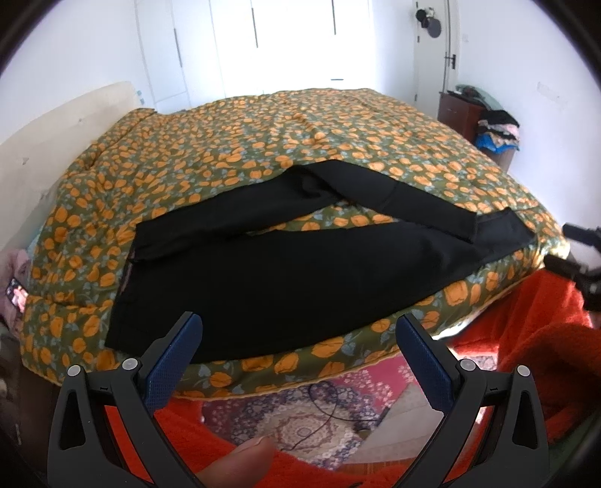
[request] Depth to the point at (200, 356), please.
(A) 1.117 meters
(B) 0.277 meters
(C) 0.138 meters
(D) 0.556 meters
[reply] B
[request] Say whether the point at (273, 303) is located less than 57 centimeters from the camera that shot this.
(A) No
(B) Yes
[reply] B
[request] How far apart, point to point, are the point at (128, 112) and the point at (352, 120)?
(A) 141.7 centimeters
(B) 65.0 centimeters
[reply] A
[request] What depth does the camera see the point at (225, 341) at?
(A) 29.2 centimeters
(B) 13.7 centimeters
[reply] A
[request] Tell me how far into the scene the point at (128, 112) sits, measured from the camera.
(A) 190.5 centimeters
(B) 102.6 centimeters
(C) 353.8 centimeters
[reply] B
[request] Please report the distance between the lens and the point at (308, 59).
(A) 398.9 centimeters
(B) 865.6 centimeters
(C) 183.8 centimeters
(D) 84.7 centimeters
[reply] C
